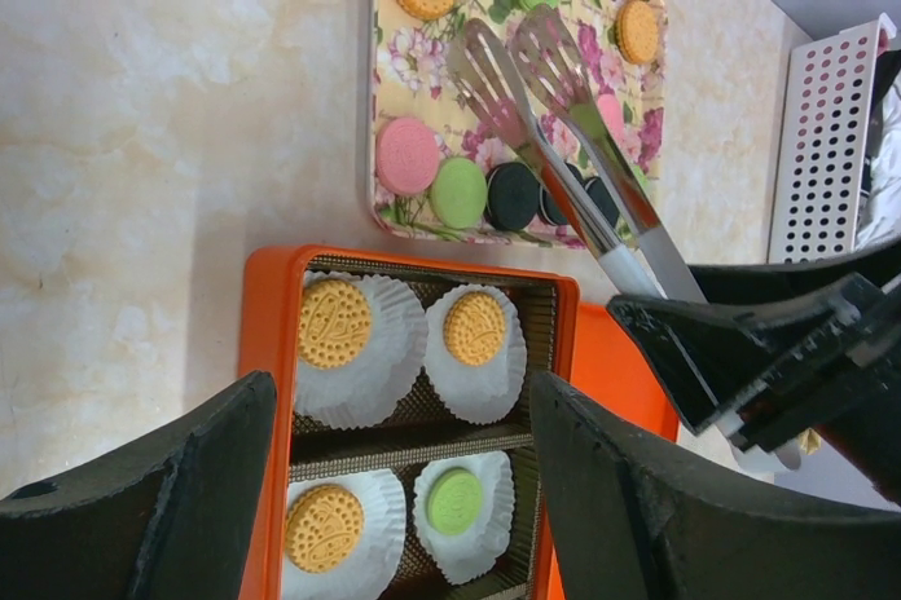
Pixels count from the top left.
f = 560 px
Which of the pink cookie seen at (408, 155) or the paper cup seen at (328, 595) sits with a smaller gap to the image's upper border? the pink cookie
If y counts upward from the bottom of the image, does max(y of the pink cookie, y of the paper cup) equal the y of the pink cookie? yes
